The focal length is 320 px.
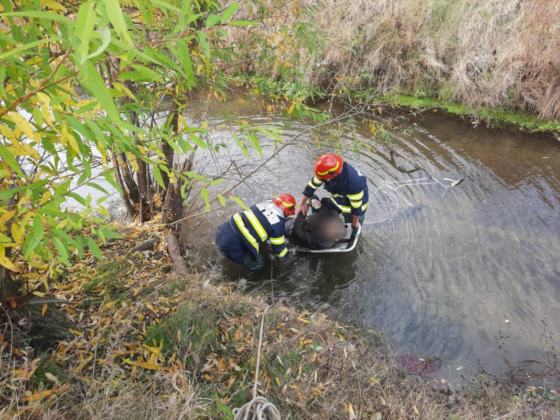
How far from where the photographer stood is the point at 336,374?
3.27 m

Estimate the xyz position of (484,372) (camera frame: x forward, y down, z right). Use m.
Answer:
(4.10, 2.08, 2.62)

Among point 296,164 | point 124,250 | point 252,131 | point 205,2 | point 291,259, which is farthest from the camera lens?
point 296,164

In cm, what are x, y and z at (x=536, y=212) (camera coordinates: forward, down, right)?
(646, 4, 518)

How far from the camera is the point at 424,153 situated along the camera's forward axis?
8438 mm

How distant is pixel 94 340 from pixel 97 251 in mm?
1339

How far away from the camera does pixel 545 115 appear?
9008 mm

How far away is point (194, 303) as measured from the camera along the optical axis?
3445 mm

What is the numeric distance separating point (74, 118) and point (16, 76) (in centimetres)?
36

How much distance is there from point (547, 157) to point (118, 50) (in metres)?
9.94

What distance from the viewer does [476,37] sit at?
10109mm

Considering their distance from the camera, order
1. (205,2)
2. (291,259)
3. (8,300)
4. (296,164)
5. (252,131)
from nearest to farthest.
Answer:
(252,131), (8,300), (205,2), (291,259), (296,164)

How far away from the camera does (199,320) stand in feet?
10.7

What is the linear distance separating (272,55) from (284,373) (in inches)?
150

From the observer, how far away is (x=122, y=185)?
5441mm

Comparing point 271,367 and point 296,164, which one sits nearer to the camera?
point 271,367

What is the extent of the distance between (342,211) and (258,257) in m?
1.70

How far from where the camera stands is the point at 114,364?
272 cm

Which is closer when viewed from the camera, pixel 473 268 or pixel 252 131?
pixel 252 131

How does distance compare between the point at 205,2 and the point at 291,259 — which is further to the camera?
the point at 291,259

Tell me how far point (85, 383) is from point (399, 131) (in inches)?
355

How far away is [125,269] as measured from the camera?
4105 mm

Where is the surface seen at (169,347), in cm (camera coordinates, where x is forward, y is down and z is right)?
(303, 130, -104)
